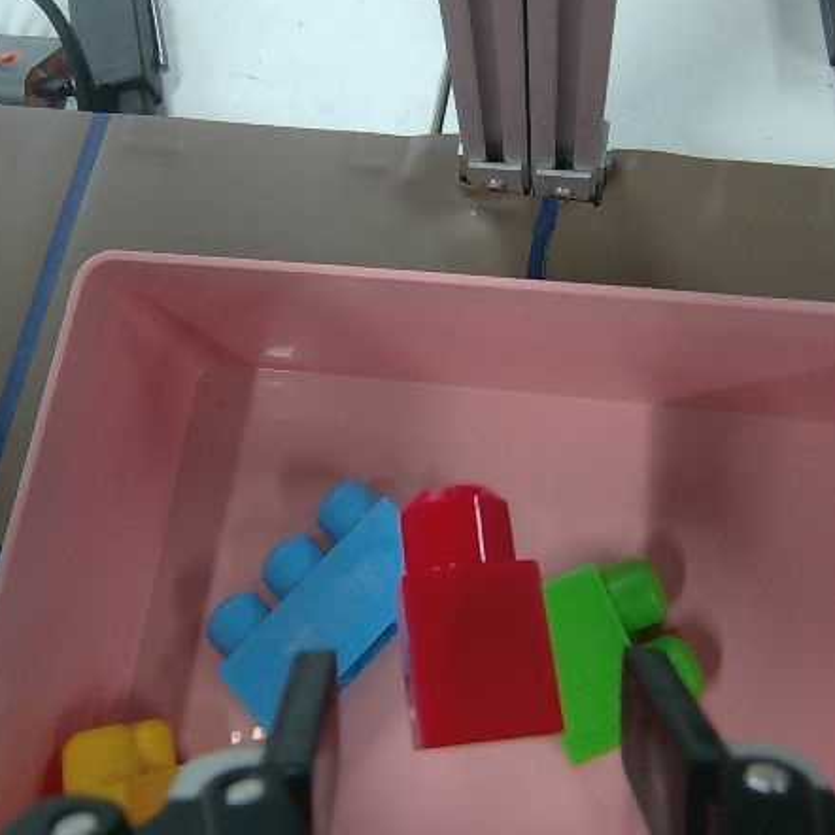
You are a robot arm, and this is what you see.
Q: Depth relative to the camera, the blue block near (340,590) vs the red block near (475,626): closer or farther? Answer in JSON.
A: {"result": "farther"}
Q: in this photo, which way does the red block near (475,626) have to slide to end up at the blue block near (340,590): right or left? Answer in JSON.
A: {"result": "left"}
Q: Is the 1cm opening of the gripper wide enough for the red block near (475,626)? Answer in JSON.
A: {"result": false}
